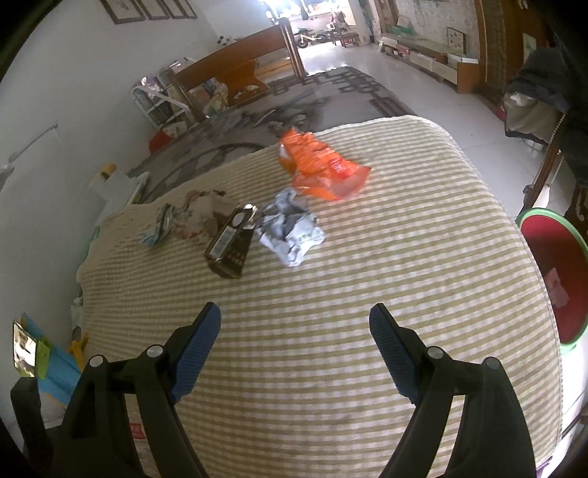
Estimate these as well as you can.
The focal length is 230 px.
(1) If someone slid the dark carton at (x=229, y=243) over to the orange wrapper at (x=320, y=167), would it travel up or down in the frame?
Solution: up
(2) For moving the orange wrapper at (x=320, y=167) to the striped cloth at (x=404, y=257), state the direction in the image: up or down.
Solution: down
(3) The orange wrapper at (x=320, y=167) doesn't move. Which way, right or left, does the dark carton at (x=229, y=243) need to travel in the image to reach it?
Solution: right
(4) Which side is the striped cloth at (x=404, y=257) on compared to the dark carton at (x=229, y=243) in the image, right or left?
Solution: right
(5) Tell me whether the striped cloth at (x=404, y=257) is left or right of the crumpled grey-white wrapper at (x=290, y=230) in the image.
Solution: right
